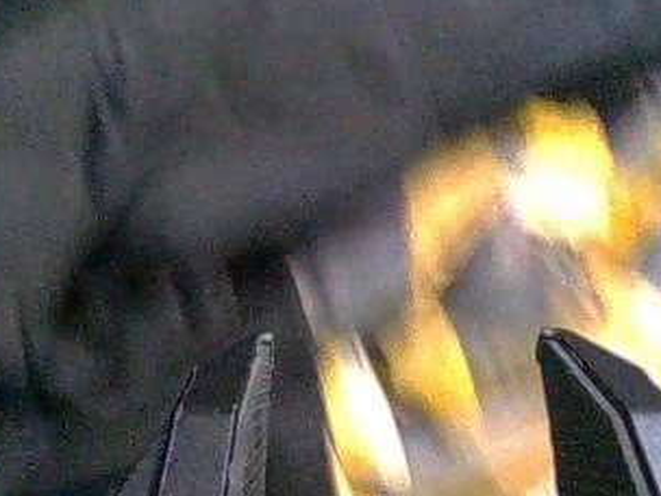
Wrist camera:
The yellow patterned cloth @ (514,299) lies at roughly 306mm from the camera.
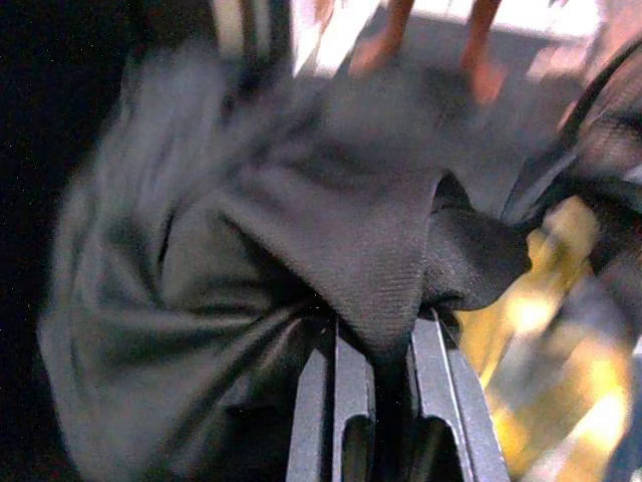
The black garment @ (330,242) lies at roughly 91mm from the camera.
